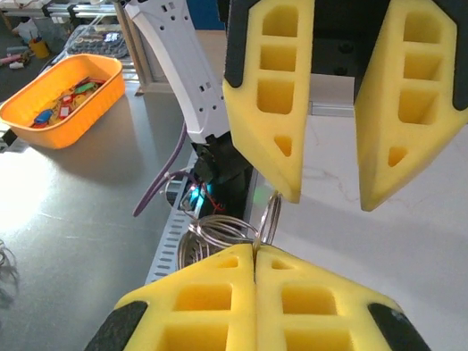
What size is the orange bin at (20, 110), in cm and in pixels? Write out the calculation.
Physical size ≈ 24.5 cm
Edges: (20, 136), (120, 61)
Size in pixels = √((120 − 20)² + (136 − 61)²) = 125 px
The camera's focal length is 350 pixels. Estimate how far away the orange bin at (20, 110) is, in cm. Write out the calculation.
Depth = focal length × physical size ÷ size in pixels = 350 × 24.5 ÷ 125 = 68.6 cm
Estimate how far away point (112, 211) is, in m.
0.571
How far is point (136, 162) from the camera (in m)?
0.646
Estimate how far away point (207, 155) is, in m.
0.466
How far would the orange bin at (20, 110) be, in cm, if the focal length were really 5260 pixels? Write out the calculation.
Depth = focal length × physical size ÷ size in pixels = 5260 × 24.5 ÷ 125 = 1031.0 cm
